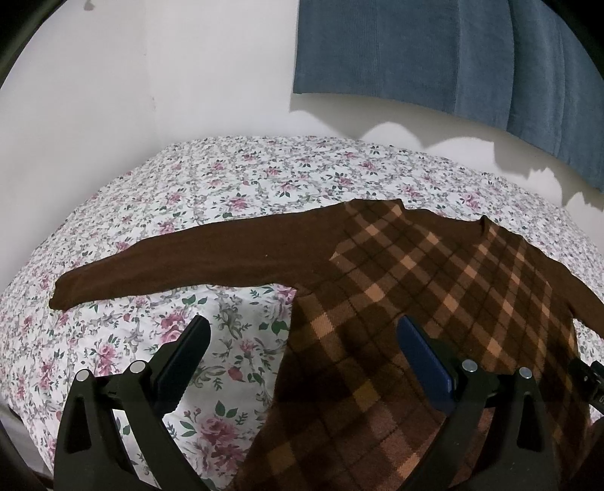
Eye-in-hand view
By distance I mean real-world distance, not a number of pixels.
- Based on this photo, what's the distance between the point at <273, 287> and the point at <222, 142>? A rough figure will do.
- 63 cm
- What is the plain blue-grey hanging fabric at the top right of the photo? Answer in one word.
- Curtain
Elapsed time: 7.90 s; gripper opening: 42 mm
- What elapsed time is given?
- 7.90 s
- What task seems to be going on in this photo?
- A garment laid out on a bed seems to be about to be folded or straightened by grippers.
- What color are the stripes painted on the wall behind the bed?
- The wall has no painted stripes; it is plain white.
